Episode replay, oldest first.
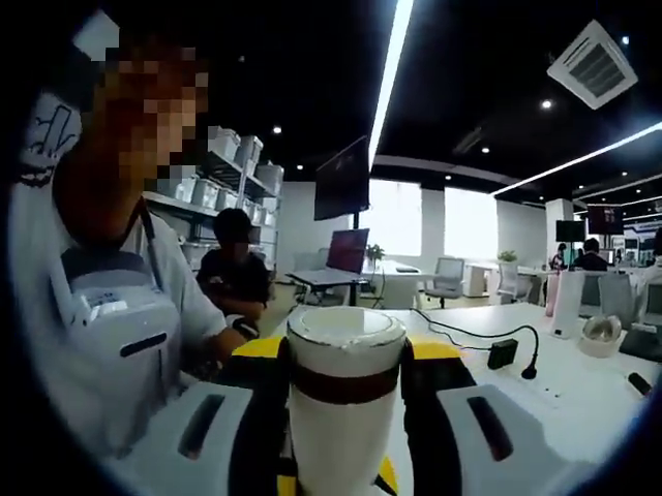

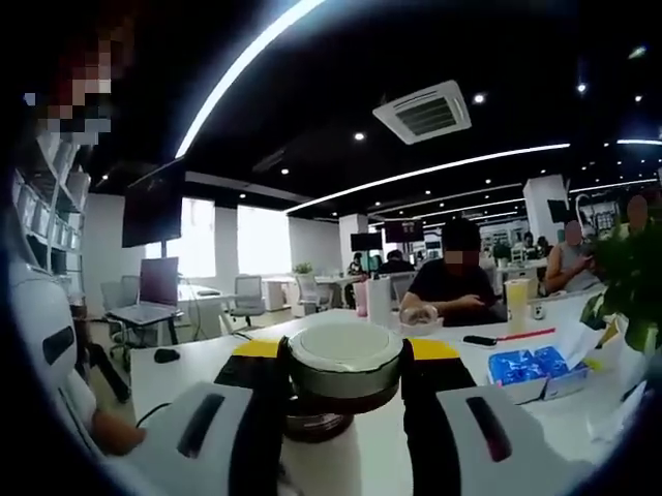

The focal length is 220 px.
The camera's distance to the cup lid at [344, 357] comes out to 0.08 m.
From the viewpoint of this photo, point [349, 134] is 3.11 m away.
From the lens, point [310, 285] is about 3.64 m away.
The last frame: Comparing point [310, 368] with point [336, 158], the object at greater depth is point [336, 158].
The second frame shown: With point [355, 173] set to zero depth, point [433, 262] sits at -3.34 m.
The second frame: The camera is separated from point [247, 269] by 4.84 m.
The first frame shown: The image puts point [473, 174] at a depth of 4.12 m.
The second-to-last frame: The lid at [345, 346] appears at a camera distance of 0.08 m.
